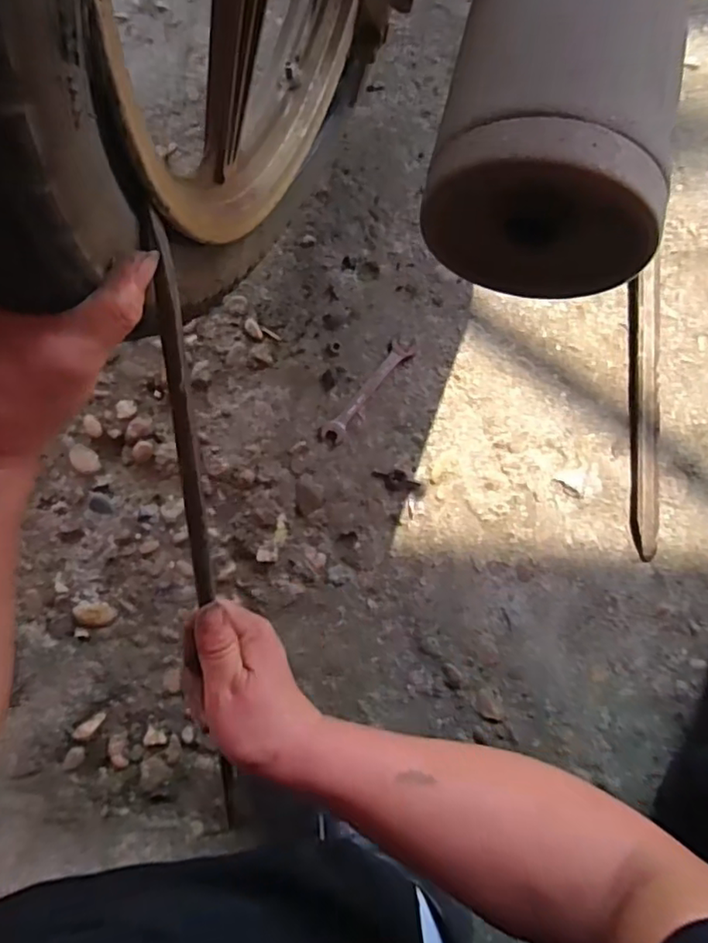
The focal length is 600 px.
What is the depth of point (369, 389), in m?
0.62
